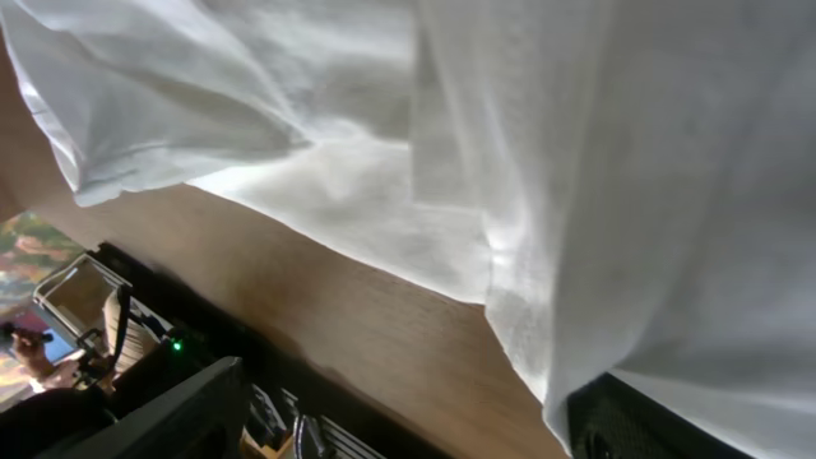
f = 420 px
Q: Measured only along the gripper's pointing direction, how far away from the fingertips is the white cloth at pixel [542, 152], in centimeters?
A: The white cloth at pixel [542, 152]: 2.3 cm.
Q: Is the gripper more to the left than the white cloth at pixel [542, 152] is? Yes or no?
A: Yes.
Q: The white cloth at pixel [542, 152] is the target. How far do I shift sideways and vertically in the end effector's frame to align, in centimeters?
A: Move 3.2 cm right and 4.7 cm up.
